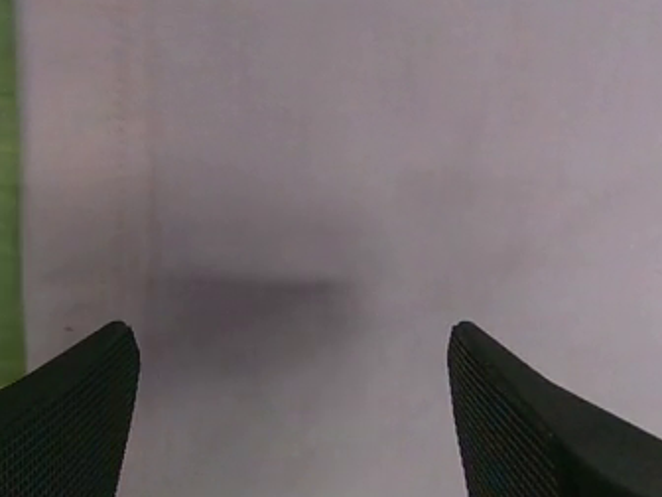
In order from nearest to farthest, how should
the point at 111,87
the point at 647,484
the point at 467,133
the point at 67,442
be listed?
the point at 647,484 < the point at 67,442 < the point at 111,87 < the point at 467,133

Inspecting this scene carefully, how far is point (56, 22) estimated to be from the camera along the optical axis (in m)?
0.142

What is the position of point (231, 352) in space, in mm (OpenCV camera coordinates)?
(-22, 23, 172)

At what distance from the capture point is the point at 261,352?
174 millimetres

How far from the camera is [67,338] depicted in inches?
6.37

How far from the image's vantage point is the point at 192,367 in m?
0.171

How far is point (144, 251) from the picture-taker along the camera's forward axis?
0.160 m

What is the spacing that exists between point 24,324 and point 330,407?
71 millimetres

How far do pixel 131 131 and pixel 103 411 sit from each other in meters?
0.056

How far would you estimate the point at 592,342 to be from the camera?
0.195 metres

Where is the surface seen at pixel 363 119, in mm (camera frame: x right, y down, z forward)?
(7, -27, 162)

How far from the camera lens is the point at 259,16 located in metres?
0.150

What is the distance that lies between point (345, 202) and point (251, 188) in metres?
0.021

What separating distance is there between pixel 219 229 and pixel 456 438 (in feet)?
0.269

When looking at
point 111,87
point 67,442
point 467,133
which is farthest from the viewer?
point 467,133

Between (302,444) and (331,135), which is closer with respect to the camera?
(331,135)

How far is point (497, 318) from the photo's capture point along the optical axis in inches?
7.31

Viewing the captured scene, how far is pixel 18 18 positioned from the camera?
140 millimetres

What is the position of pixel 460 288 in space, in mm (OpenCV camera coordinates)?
(30, 9, 181)

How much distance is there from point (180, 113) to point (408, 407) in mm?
89

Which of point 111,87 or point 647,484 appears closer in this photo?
point 647,484

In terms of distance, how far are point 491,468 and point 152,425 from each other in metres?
0.087

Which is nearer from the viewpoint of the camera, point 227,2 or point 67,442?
point 67,442
